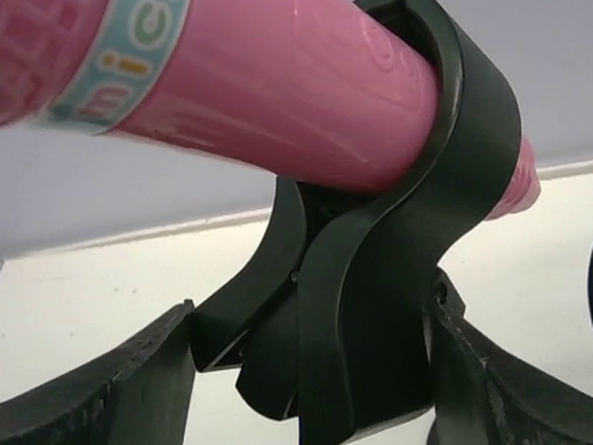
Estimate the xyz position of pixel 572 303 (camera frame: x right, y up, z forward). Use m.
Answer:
(0.208, -0.061, 0.408)

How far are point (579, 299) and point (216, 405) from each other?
31.1 centimetres

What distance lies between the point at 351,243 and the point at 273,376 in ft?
0.125

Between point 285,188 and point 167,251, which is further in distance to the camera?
point 167,251

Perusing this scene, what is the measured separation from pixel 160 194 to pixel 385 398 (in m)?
0.511

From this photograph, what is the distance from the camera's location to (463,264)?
0.465 m

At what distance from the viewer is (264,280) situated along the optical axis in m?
0.139

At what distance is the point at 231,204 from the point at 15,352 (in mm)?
292

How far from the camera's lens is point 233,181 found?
57.8 cm

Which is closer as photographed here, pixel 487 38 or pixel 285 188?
pixel 285 188

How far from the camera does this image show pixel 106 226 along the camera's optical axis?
0.672m

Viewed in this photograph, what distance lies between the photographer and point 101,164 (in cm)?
57.7

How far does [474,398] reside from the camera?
10.0cm

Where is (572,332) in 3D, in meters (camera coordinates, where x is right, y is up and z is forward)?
(0.202, -0.080, 0.396)

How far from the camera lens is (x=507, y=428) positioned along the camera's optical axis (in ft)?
0.266

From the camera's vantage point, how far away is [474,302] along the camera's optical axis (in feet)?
1.450

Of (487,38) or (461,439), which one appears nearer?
(461,439)
